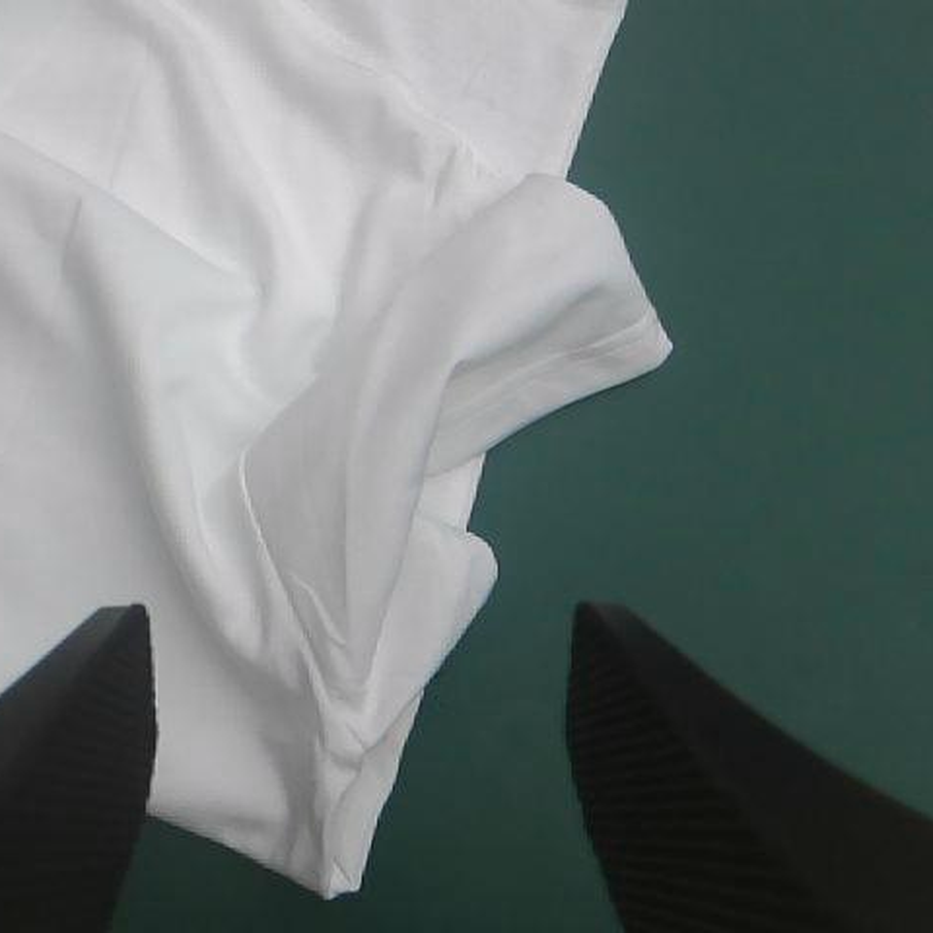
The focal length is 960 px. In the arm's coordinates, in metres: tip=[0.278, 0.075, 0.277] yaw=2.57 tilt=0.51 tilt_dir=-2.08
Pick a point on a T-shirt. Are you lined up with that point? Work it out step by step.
T-shirt: pixel (502, 331)
Going straight down, the gripper lands at: (362, 614)
Error right in the image ~ 0.040 m
Error up in the image ~ 0.085 m
Image right, in the arm's axes = (cos(yaw), sin(yaw)) = (cos(2.57), sin(2.57)) = (-0.841, 0.541)
Image up, in the arm's axes = (-sin(yaw), cos(yaw)) = (-0.541, -0.841)
Move = error right * image right + error up * image up = 0.040 * (-0.841, 0.541) + 0.085 * (-0.541, -0.841) = (-0.080, -0.050) m
Goal = tip + move = (0.278, 0.075) + (-0.080, -0.050) = (0.198, 0.025) m
Distance to move = sqrt((-0.080)**2 + (-0.050)**2) = 0.094 m
Lined up (within 0.02 m)? 0.094 >= 0.02, so no
